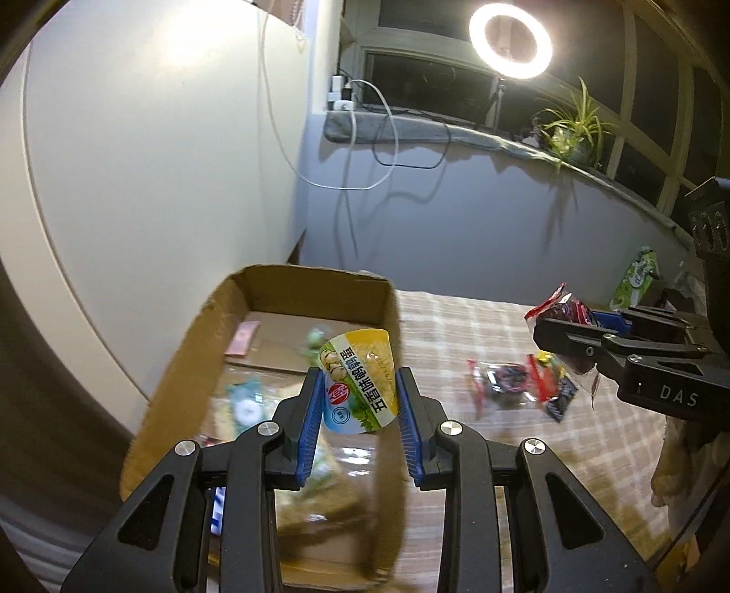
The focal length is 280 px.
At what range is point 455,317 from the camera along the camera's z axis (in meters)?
0.320

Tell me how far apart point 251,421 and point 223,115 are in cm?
31.1

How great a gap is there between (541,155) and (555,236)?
245 mm

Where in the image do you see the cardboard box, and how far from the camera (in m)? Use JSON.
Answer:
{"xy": [183, 360], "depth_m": 0.182}

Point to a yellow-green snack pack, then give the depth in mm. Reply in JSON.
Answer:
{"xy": [358, 381], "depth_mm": 110}

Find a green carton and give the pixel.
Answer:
(637,278)

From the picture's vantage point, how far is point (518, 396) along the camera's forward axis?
0.737 feet

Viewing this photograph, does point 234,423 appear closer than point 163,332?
Yes

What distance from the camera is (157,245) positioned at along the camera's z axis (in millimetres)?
194

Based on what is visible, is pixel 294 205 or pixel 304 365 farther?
pixel 294 205

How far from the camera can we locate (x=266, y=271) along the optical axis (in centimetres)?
26.8

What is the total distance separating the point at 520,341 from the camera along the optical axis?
11.65 inches

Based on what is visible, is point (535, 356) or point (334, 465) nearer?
point (334, 465)

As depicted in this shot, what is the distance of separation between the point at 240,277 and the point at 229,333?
0.188ft

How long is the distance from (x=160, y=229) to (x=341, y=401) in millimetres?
216

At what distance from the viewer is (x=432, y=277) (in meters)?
0.786

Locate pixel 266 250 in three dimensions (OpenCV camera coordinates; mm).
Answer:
(-165, -93, 467)

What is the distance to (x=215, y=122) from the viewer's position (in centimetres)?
22.7

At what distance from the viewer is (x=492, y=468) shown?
62mm

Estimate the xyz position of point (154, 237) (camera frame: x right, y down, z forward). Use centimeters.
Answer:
(-17.7, -5.6, 18.8)
